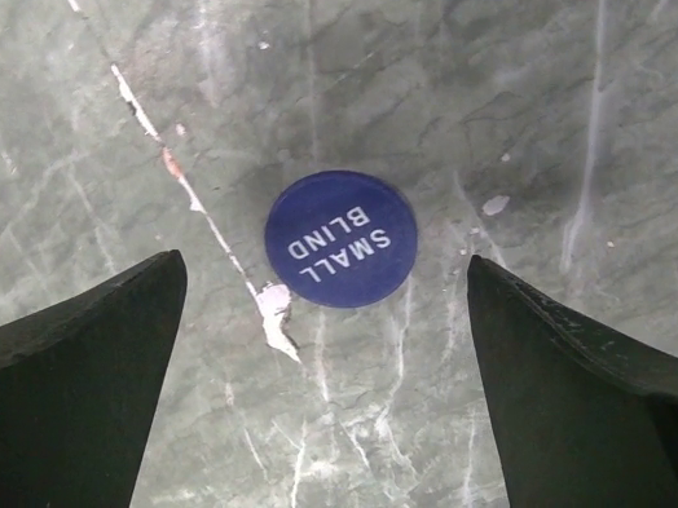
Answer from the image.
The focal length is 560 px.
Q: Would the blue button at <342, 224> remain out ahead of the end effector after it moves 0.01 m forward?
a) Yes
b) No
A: a
